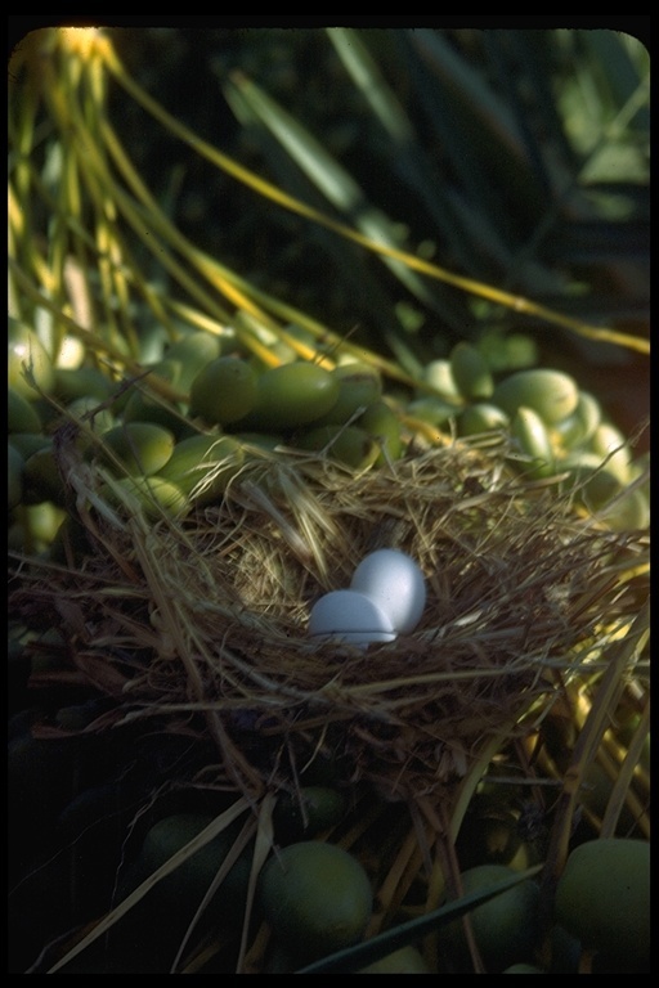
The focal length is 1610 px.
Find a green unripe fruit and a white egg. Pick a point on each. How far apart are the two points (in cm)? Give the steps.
Green unripe fruit: pixel (608, 897), depth: about 38.0 cm
White egg: pixel (349, 619), depth: about 47.6 cm
Gap in the image plane: about 8.3 cm
Depth gap = 47.6 - 38.0 = 9.6 cm
Distance = sqrt(gap in the image plane^2 + depth gap^2) = sqrt(8.3^2 + 9.6^2) = 12.7 cm
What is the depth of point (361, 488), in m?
0.537
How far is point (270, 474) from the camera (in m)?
0.521
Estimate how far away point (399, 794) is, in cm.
42.3
